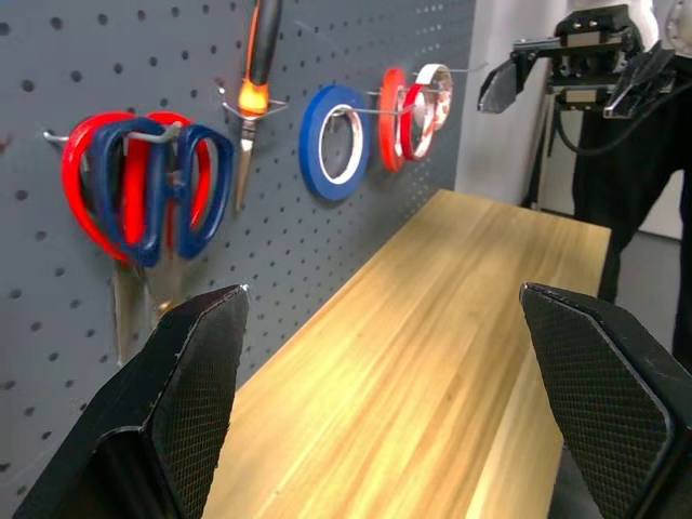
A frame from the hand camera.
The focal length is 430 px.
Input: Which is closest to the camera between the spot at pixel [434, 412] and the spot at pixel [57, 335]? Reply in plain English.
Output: Looking at the spot at pixel [434, 412] and the spot at pixel [57, 335], the camera sits closer to the spot at pixel [57, 335].
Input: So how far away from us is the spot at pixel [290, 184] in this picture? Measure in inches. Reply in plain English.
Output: The range from the camera to the spot at pixel [290, 184] is 15.8in.
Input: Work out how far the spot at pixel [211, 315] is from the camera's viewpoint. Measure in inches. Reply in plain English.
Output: Measured from the camera, the spot at pixel [211, 315] is 3.1in away.
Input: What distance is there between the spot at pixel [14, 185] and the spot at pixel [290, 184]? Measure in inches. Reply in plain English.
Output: A string stretched from the spot at pixel [14, 185] to the spot at pixel [290, 184] would measure 8.8in.
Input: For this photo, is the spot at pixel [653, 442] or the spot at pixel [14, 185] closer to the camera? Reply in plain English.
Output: Of the spot at pixel [653, 442] and the spot at pixel [14, 185], nearest the camera position is the spot at pixel [653, 442].
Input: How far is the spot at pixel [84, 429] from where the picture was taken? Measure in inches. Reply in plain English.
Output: The camera is separated from the spot at pixel [84, 429] by 2.3in.
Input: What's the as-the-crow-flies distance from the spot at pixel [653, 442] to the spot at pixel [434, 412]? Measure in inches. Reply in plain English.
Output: As the crow flies, the spot at pixel [653, 442] to the spot at pixel [434, 412] is 13.9in.
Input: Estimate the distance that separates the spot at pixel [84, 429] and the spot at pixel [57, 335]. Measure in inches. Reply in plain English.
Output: Going straight from the spot at pixel [84, 429] to the spot at pixel [57, 335] covers 9.5in.
